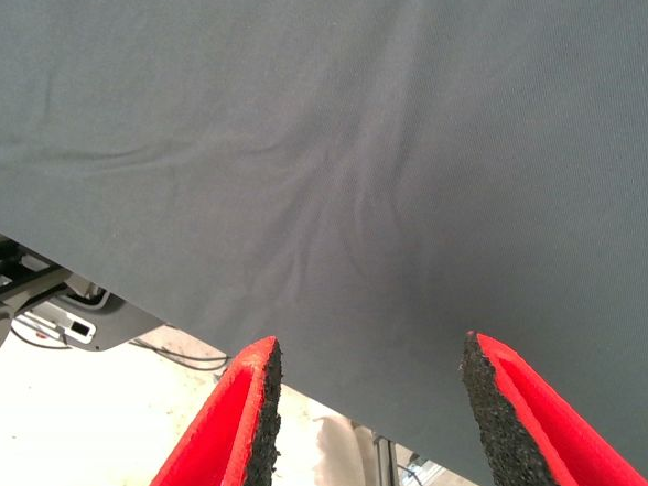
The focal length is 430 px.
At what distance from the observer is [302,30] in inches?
8.29

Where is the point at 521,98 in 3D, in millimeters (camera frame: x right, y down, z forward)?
(103, -75, 218)

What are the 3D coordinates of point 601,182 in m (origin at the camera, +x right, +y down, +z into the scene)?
(0.154, -0.034, 0.231)

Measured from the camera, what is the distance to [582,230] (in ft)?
0.79

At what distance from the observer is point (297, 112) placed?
0.23m

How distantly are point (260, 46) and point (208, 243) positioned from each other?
0.370 feet

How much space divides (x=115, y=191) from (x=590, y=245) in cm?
27.8

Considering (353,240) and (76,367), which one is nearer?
(353,240)

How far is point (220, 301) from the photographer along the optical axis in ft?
0.88

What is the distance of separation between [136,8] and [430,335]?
0.25 meters

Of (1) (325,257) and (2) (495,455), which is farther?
(1) (325,257)

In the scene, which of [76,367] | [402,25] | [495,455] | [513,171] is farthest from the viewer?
[76,367]

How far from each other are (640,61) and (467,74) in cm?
8.6

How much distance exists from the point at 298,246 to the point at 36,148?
15.5 cm

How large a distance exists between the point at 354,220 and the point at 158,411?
4.655ft

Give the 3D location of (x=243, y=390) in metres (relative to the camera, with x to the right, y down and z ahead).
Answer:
(-0.015, 0.028, 0.080)

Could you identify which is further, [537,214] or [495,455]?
[537,214]

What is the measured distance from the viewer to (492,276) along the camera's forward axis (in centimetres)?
25.5

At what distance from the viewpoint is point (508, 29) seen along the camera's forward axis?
206 millimetres

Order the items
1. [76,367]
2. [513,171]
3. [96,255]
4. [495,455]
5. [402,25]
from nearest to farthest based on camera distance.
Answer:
[495,455] < [402,25] < [513,171] < [96,255] < [76,367]

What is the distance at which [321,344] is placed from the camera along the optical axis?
10.89 inches

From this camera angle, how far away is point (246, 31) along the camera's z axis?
212mm

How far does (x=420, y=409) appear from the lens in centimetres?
29.3
